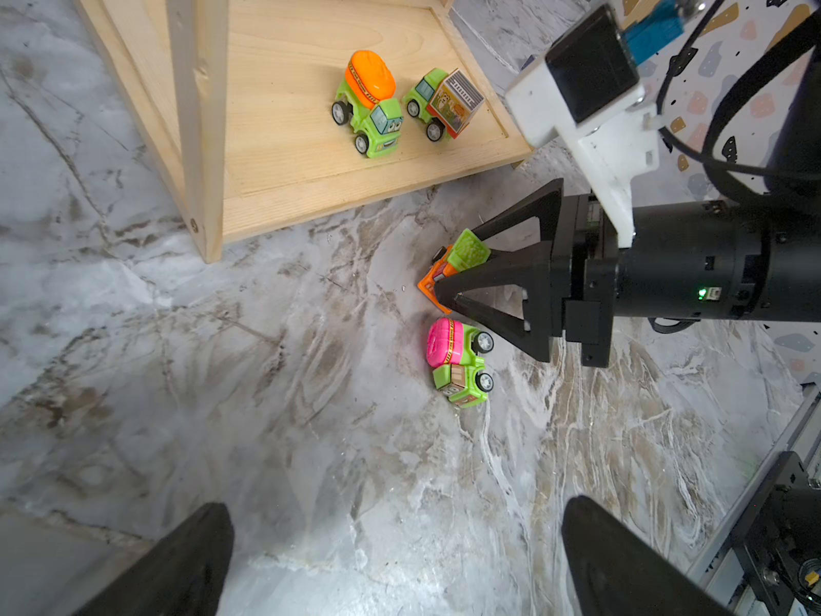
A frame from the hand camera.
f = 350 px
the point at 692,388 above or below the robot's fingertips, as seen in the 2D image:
above
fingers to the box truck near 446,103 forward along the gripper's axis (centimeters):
22.7
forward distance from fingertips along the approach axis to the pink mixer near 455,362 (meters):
0.116
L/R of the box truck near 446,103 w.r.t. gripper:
right
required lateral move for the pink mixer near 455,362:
right
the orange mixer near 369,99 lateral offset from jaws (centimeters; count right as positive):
-1.7
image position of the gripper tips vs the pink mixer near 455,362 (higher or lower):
lower
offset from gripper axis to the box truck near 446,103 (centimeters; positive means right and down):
[3.6, -10.6]
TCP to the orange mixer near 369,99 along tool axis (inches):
7.3
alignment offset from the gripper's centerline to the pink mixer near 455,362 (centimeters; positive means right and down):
[3.7, 3.0]
